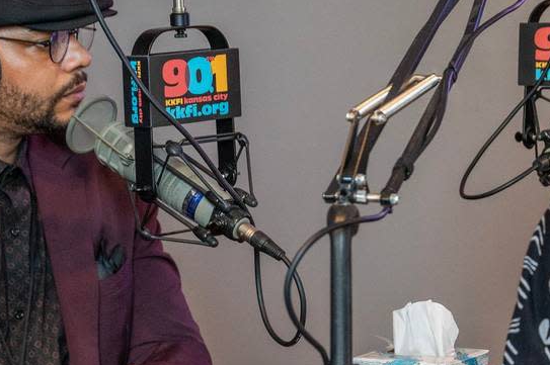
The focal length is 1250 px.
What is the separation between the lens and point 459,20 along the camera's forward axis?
317cm

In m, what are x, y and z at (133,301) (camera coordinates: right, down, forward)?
(-0.24, 0.20, 2.12)

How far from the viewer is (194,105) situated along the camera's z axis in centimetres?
147

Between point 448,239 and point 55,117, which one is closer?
point 55,117

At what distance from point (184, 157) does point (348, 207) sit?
0.47 metres

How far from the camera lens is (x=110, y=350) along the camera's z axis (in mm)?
2049

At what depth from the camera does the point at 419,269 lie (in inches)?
127

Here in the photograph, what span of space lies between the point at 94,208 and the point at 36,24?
310mm

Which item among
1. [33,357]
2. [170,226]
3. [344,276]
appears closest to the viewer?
[344,276]

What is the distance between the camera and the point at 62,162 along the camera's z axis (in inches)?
82.3

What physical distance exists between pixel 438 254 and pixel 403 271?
0.34ft

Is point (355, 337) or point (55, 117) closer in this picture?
point (55, 117)

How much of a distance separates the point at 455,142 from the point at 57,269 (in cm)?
145

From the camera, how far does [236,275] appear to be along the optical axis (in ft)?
11.1

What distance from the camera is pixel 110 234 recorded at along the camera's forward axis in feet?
6.89

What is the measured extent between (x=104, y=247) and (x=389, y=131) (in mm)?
1263

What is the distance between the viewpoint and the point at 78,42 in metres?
2.10

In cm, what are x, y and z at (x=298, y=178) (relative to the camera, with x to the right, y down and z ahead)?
(6, -1, 331)

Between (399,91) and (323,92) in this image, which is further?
(323,92)

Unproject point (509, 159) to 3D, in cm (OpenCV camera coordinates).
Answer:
(59, -6, 312)

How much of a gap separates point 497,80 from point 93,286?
1474mm

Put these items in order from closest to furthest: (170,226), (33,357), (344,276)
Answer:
(344,276) → (33,357) → (170,226)

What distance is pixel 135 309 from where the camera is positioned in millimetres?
2115
